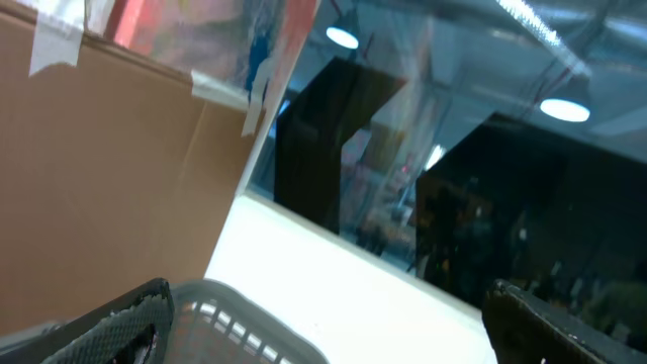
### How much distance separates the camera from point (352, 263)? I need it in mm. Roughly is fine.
Roughly 801 mm.

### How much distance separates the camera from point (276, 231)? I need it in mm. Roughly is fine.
Roughly 875 mm.

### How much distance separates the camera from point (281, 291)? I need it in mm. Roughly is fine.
Roughly 858 mm.

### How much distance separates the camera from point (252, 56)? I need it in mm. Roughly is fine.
Roughly 737 mm.

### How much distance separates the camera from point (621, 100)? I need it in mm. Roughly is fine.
Roughly 674 mm.

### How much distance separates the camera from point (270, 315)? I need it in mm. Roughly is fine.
Roughly 569 mm.

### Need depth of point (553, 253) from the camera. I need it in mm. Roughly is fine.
Roughly 700 mm.

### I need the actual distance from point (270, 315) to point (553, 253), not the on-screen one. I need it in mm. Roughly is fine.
Roughly 606 mm.

